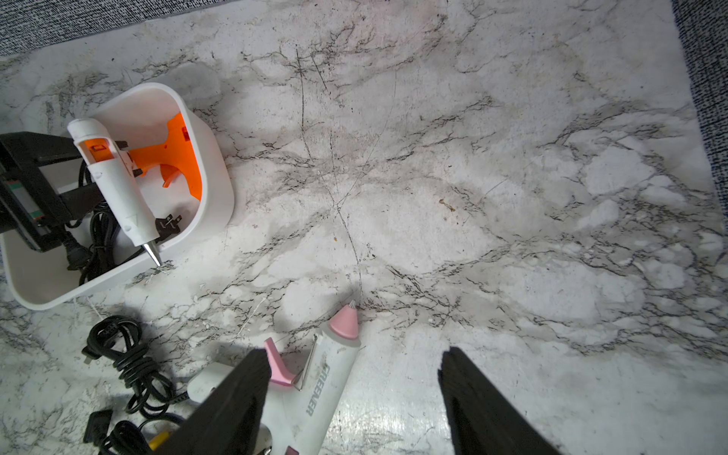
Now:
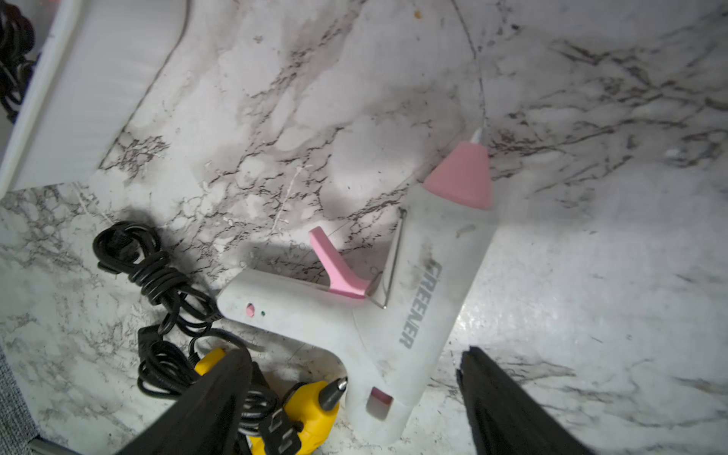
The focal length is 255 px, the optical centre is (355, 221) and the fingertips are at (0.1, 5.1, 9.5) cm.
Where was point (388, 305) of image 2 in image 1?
[302, 389]
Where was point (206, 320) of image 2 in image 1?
[166, 403]
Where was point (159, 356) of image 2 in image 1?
[121, 434]
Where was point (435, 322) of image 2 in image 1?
[326, 399]
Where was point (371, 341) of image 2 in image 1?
[290, 413]
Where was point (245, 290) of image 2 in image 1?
[212, 377]
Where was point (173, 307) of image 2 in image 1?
[143, 391]
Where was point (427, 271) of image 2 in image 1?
[323, 370]
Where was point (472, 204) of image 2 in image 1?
[346, 337]
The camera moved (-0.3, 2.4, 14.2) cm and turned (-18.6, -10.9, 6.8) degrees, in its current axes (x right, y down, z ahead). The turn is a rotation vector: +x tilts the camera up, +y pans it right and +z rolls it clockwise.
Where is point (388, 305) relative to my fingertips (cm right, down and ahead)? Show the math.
Match in image 1: (302, 389)
Lens distortion: small
With the camera's turn undone = (302, 389) rotated by (18.6, 10.9, -6.8) degrees = (368, 288)
Parallax in x = 368 − 388 = -20 px
Pixels from centre = 368 − 355 = 13 px
Depth = (focal length × move right − pixels from centre × move ahead) ÷ parallax = (255 × (-0.3) − 13 × 14.2) ÷ (-20) = (-76.5 − 184.6) ÷ (-20) = -261.1 ÷ (-20) = 13.1 cm
Right of the camera ≈ 1.7 cm
Down from the camera ≈ 4.0 cm
Offset = (right, down, depth) − fingertips = (1.7, 4.0, 13.1) − (0.1, 5.1, 9.5) = (1.6, -1.1, 3.6) cm
Would closing now pinch that exact spot? no
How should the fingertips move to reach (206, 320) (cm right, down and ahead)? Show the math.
Match in image 1: (166, 403)
Lens distortion: small
With the camera's turn undone = (166, 403) rotated by (18.6, 10.9, -6.8) degrees = (266, 301)
Parallax in x = 266 − 206 = 60 px
Pixels from centre = 266 − 355 = -89 px
Depth = (focal length × move right − pixels from centre × move ahead) ÷ parallax = (255 × (-0.3) − (-89) × 14.2) ÷ 60 = (-76.5 − (-1263.8)) ÷ 60 = 1187.3 ÷ 60 = 19.8 cm
Right of the camera ≈ -11.6 cm
Down from the camera ≈ 7.2 cm
Offset = (right, down, depth) − fingertips = (-11.6, 7.2, 19.8) − (0.1, 5.1, 9.5) = (-11.7, 2.1, 10.3) cm
Would closing now pinch that exact spot? no
